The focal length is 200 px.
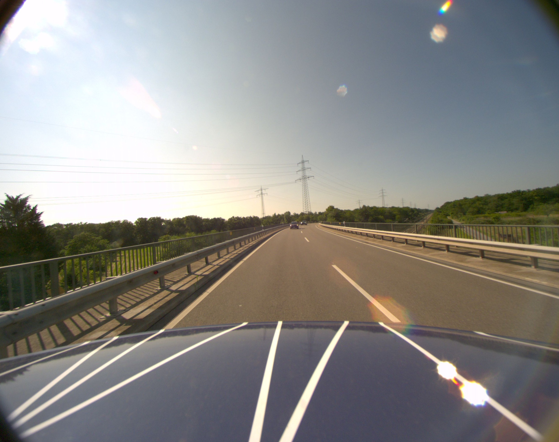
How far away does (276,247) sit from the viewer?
13040 millimetres

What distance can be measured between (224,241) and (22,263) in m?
26.0

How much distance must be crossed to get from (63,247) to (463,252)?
128 ft

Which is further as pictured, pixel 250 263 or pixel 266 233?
pixel 266 233

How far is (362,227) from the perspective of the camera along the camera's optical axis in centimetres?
1893

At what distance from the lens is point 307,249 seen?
11267 mm

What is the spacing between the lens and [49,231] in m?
24.5

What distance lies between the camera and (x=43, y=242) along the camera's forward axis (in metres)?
22.9

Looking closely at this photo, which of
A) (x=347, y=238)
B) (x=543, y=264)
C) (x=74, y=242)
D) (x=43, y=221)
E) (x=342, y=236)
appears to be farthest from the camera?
(x=74, y=242)

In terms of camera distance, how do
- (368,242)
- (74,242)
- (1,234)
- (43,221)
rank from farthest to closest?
(74,242)
(43,221)
(1,234)
(368,242)

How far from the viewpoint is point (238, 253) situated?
1032 centimetres

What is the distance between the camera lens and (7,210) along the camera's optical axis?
22.0 metres

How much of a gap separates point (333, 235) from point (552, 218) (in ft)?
302

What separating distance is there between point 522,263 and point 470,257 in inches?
48.8

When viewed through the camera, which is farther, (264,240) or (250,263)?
(264,240)

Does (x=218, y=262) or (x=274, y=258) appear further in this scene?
(x=274, y=258)

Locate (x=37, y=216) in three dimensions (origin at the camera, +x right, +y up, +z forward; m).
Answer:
(-29.57, 0.79, 23.89)

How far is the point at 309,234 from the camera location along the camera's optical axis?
23.1 meters

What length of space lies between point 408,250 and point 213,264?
349 inches

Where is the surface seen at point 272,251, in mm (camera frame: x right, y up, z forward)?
(-469, -1606, 11006)

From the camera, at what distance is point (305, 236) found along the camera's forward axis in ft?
67.9

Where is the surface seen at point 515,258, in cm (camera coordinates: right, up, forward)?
(606, -92, 506)

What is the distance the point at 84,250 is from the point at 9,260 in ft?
171
